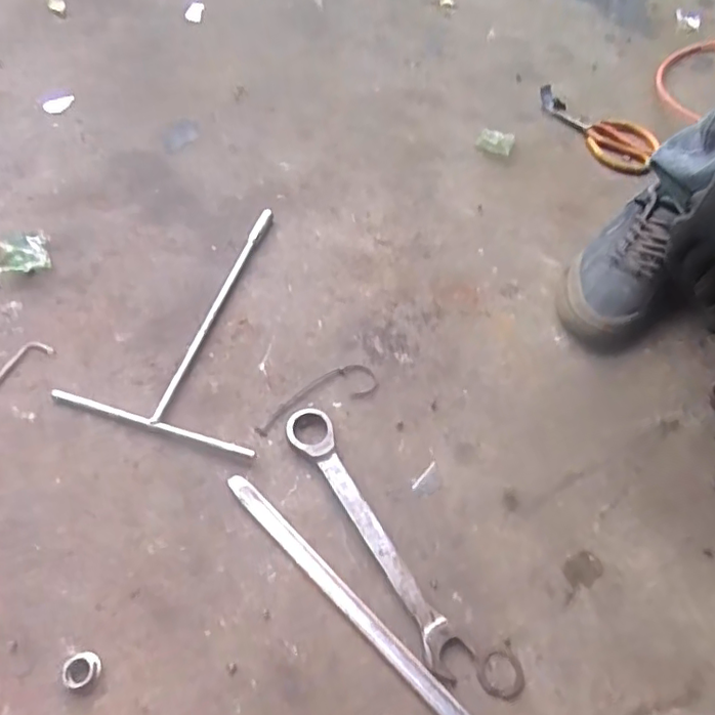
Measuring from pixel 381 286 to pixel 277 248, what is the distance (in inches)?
5.07

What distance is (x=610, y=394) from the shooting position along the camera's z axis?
643 millimetres

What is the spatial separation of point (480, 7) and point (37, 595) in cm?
102.7

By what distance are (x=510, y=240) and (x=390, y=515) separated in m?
0.380

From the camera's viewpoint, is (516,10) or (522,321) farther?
(516,10)

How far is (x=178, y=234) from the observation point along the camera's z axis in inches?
28.15

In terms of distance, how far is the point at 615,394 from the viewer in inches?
25.36

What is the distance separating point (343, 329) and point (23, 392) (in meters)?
0.317

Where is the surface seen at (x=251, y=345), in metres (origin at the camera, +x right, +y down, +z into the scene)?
(-0.110, -0.012, 0.645)

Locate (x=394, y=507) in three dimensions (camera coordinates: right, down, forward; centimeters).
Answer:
(3.4, 13.5, 56.0)

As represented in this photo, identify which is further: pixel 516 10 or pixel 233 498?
pixel 516 10

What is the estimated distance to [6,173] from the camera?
29.81 inches

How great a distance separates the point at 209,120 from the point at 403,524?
1.916ft

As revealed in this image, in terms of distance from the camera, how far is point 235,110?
0.824m

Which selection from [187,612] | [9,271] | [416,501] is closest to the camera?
[187,612]

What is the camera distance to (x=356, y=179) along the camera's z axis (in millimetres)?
790

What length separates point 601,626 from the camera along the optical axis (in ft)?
1.733

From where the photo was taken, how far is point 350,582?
1.712 feet

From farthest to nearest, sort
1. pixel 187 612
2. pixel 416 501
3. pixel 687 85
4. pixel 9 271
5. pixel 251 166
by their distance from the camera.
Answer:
pixel 687 85 > pixel 251 166 > pixel 9 271 > pixel 416 501 > pixel 187 612

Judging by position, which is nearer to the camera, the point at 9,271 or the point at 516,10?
the point at 9,271

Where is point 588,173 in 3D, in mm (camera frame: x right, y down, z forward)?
(307, -244, 826)

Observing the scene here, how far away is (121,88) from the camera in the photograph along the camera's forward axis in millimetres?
872

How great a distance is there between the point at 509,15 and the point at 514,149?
1.084 ft
